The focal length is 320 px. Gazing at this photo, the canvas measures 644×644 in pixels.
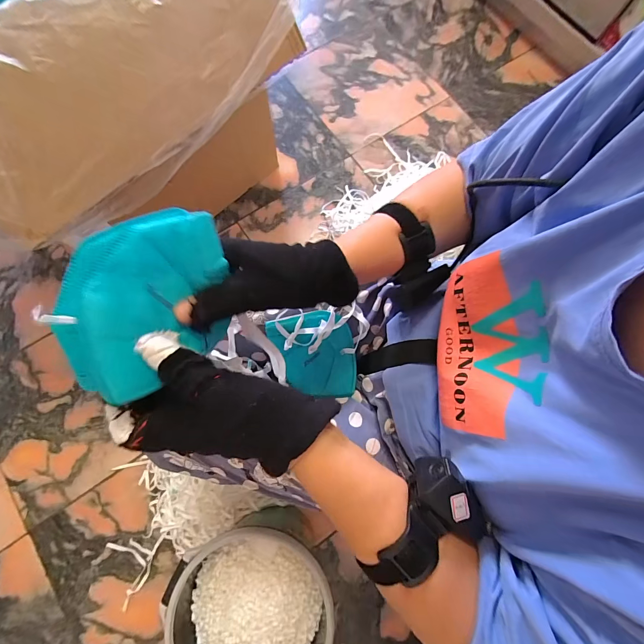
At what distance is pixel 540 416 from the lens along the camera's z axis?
0.21m

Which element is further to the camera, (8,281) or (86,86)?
(8,281)

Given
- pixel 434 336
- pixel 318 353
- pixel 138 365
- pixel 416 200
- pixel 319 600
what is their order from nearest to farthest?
pixel 138 365
pixel 416 200
pixel 434 336
pixel 318 353
pixel 319 600

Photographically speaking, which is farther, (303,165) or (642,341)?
(303,165)

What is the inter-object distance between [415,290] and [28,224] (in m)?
0.52

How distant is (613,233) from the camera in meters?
0.19

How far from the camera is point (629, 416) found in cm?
16.4

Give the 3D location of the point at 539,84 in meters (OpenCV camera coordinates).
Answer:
(0.737, -0.806, 1.092)

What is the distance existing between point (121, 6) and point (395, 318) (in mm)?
489

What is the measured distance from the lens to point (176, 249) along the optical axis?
9.17 inches

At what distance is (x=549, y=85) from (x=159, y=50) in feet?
4.15

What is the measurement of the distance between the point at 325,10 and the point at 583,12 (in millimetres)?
822

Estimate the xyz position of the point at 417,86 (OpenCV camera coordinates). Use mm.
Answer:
(323, -794, 1088)

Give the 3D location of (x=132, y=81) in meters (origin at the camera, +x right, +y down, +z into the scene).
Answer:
(-0.244, -0.309, 0.415)

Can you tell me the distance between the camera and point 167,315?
23.8cm

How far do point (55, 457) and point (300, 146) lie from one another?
3.506 ft

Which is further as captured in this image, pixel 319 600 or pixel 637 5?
pixel 637 5

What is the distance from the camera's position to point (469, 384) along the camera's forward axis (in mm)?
278

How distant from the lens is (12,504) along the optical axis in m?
0.75

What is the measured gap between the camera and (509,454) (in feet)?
0.74

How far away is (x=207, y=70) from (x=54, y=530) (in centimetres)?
99.0

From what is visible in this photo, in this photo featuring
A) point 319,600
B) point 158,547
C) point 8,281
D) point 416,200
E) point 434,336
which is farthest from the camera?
point 8,281

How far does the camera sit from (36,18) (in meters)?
0.36
